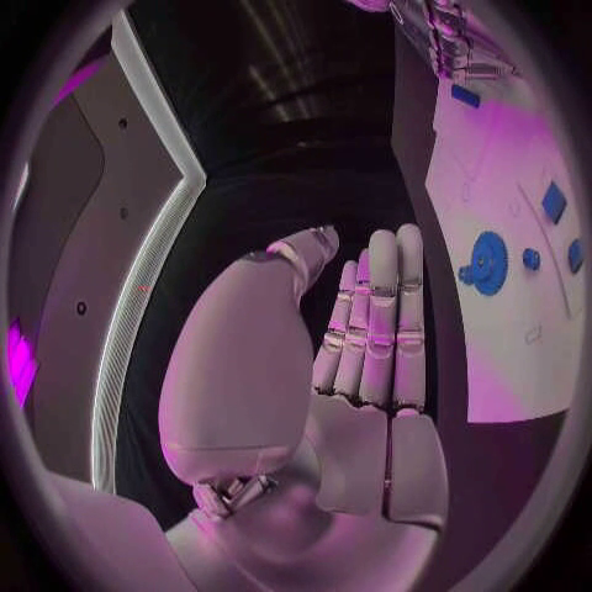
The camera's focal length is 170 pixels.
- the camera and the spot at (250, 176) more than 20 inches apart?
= Yes
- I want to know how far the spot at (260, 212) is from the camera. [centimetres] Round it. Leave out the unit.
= 97
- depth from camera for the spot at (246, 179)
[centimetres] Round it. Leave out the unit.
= 121
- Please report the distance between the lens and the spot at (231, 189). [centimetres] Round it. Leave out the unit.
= 124
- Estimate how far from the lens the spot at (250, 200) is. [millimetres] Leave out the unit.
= 1064
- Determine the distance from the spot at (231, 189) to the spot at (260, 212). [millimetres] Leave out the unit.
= 526
